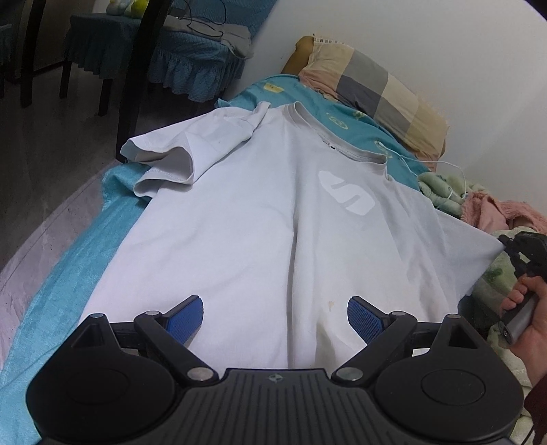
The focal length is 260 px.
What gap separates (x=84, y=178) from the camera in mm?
623

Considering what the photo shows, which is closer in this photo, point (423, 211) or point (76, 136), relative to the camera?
point (423, 211)

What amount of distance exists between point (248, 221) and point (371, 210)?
206 millimetres

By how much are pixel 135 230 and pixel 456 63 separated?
1429 mm

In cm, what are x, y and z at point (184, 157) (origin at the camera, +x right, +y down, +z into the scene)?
(-8.0, -7.1, 20.7)

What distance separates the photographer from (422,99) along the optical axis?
0.880m

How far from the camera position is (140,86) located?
1.811ft

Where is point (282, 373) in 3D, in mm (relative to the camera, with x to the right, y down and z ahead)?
(2, 35, 61)

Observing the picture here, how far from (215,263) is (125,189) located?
13.7cm

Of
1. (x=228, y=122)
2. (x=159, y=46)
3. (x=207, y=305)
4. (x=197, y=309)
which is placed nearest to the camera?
(x=197, y=309)

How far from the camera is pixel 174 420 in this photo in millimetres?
42

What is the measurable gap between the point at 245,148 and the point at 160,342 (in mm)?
264

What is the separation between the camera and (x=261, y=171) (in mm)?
280

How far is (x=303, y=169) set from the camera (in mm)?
321

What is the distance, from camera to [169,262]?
16.5cm

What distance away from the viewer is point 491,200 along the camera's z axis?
50.7 cm

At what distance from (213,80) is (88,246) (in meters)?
0.823

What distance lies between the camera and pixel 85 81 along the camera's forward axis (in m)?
0.857

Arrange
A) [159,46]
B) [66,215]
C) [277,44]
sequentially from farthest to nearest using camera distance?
[277,44]
[159,46]
[66,215]

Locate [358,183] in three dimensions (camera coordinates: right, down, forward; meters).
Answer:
(0.133, -0.089, 0.391)

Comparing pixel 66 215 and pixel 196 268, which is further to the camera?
pixel 66 215

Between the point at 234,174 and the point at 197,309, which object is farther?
the point at 234,174

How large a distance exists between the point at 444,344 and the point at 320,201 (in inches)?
9.75
